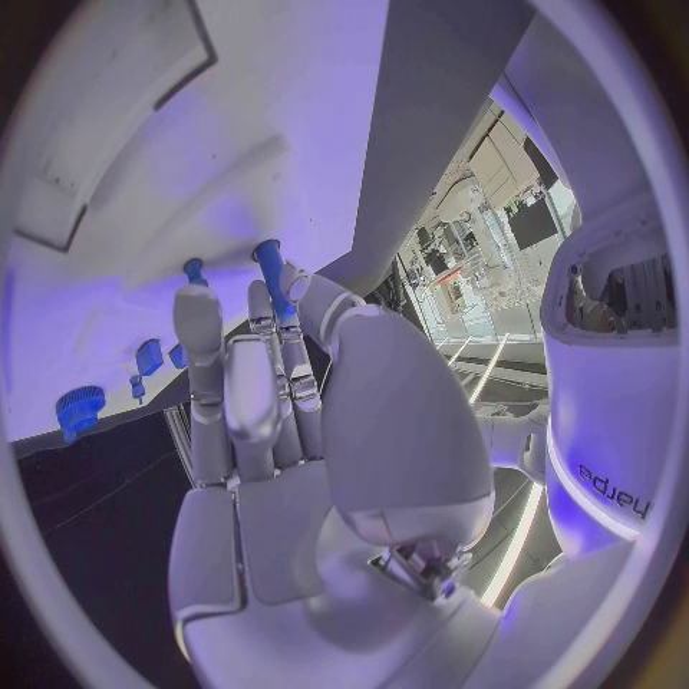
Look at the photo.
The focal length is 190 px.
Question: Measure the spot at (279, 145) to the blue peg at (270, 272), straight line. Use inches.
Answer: about 2.5 inches

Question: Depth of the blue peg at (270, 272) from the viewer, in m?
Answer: about 0.119 metres

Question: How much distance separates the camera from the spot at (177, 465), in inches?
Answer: about 25.0 inches

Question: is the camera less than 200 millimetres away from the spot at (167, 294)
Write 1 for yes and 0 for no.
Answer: 1

